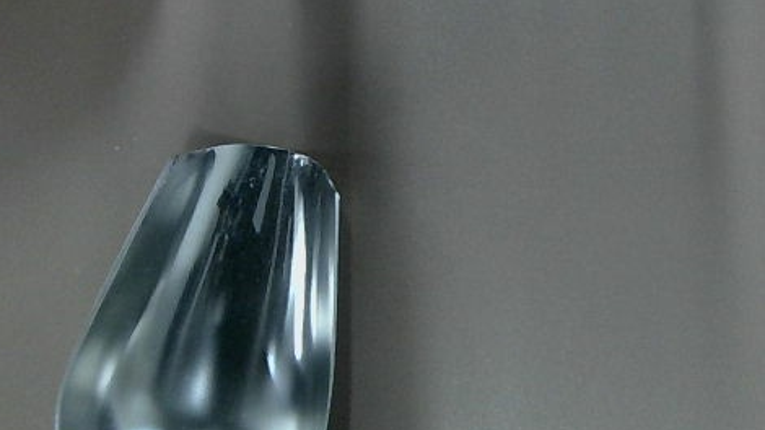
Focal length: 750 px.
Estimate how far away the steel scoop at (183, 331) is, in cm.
28.0
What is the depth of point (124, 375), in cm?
27.6
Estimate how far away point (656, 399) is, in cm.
30.0
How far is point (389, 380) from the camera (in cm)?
30.6
